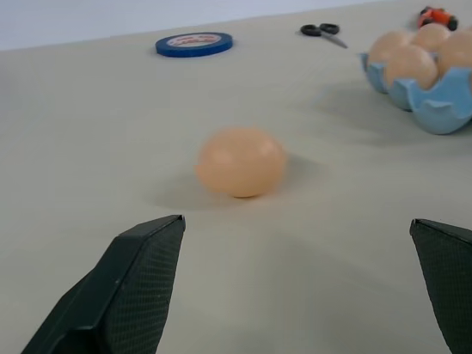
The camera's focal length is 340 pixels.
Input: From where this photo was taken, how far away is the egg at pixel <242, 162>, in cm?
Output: Approximately 19.1 cm.
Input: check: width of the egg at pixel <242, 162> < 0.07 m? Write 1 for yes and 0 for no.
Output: 1
